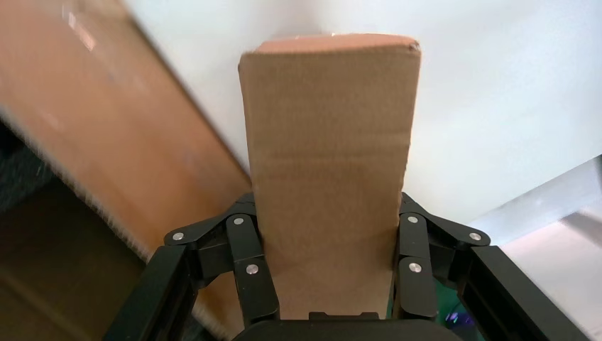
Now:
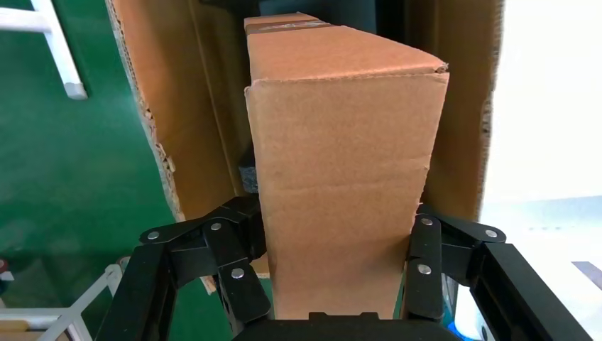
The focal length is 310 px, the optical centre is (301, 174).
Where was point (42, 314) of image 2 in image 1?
out of view
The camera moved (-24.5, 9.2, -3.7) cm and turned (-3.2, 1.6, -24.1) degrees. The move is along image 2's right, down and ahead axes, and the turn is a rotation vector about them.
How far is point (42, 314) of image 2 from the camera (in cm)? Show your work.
In image 1: out of view, so can't triangulate
Depth by eye ≈ 107.7 cm
